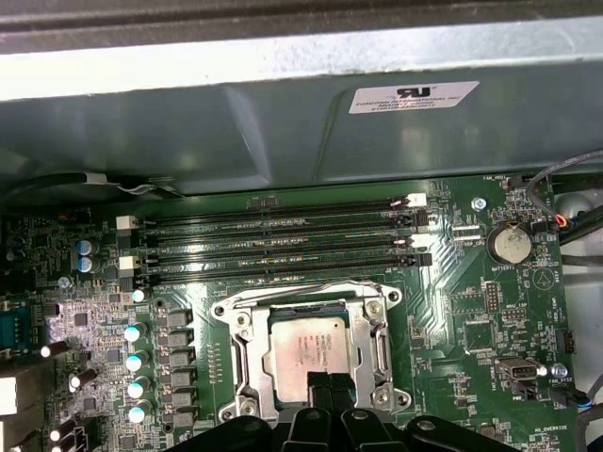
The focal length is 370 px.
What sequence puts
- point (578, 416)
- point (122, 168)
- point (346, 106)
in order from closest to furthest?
point (346, 106) → point (122, 168) → point (578, 416)

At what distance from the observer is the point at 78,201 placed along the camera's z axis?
19.1cm

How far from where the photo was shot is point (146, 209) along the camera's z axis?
202 mm

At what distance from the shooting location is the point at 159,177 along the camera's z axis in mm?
179

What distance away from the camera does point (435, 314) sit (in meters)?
0.202

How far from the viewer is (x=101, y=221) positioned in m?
0.202

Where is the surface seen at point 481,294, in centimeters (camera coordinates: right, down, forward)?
(9.9, 3.5, 20.4)

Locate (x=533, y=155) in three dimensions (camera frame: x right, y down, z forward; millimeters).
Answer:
(111, -36, 177)

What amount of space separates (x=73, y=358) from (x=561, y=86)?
23.9cm

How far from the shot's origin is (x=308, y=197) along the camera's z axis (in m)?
0.203

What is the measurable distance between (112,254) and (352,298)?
0.132 m

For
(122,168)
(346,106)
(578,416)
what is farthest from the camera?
(578,416)

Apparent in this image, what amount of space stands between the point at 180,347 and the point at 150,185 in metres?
0.086

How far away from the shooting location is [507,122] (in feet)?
0.402

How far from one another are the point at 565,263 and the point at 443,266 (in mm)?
78

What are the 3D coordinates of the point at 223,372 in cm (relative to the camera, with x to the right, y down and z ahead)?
(-4.2, 7.6, 19.9)

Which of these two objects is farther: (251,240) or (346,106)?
(251,240)

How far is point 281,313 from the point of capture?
19.6 cm

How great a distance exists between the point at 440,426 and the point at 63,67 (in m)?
0.119

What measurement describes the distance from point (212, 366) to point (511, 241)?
0.174 meters

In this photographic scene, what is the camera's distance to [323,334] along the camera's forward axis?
0.193m

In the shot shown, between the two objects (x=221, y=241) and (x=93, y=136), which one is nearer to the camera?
(x=93, y=136)

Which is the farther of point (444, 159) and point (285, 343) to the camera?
point (285, 343)
